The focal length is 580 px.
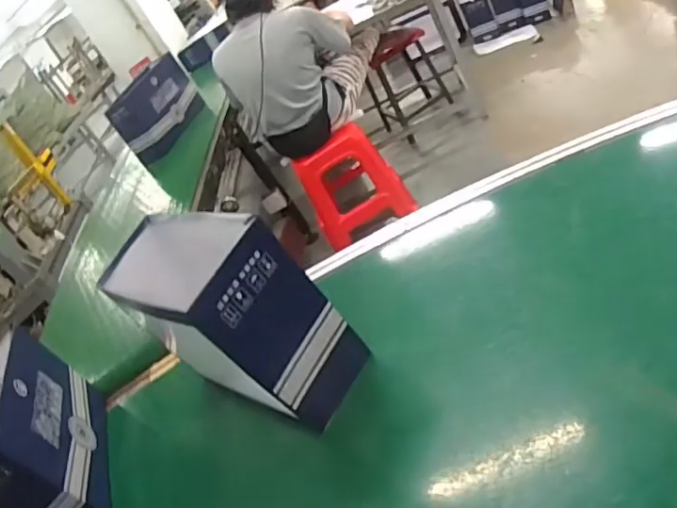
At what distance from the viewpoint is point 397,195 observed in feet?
7.622

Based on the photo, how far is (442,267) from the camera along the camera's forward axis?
98.7 cm

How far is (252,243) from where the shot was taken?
0.770 meters

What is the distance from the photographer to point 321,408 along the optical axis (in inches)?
35.01

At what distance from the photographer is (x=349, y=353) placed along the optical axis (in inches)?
35.68

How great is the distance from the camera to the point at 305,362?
852 mm

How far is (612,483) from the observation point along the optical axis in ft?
1.904

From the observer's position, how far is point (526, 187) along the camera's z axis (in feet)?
3.361

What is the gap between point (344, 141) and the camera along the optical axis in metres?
2.192
